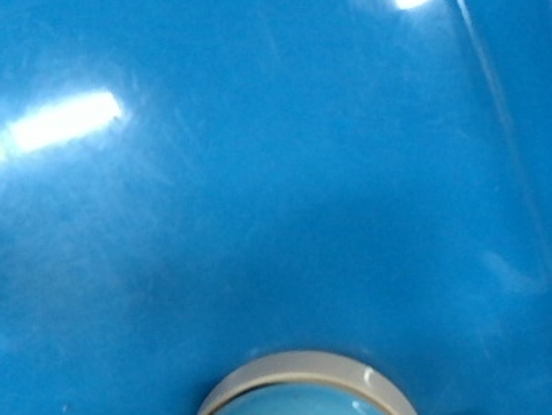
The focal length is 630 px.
### If you stretched a string from the spot at pixel (274,73) straight to the spot at pixel (164,118), how long would it be, in millimetres? Leave out the unit.
28

### does the spot at pixel (39,259) sit further than 300 millimeters away from the lens
Nope

### How far do you reckon the spot at pixel (404,335) is from the spot at pixel (350,163), in millimetres? Leave out the unit.
45

### Estimate depth: the spot at pixel (274,73). Give it in millimetres. Leave out the unit.
147

### Not the pixel distance, the real one: how far is the spot at pixel (39,259) from the spot at pixel (240,213), in millimetres? Leave out the unit.
53

### From the camera's point of view, is the spot at pixel (240,213) more than 400 millimeters away?
Nope

